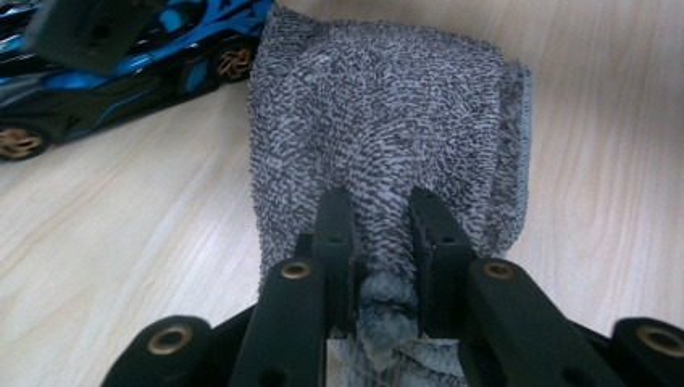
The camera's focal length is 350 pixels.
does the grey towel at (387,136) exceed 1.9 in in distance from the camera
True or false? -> True.
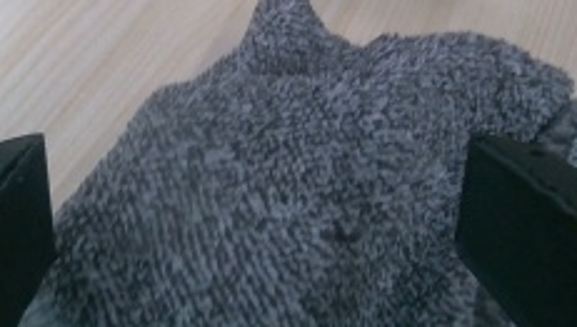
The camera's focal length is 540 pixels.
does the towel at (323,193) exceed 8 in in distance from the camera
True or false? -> False.
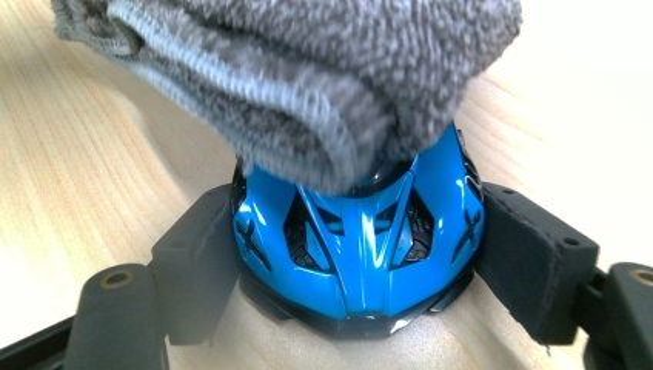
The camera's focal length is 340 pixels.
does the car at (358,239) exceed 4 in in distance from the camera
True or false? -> False.
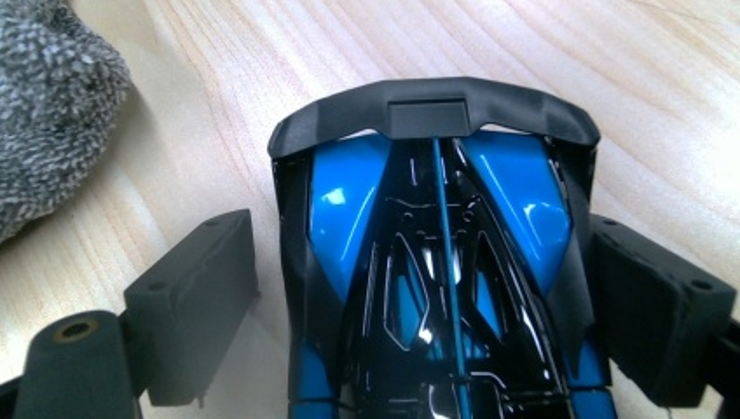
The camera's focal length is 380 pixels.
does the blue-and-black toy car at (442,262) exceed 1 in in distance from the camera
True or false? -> True.
